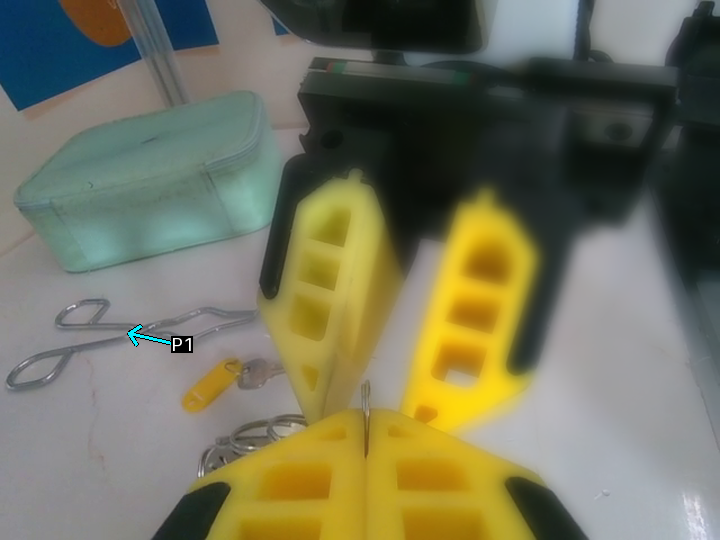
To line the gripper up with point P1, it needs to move 19.9 cm to the left.
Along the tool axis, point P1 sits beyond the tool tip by 24.2 cm.
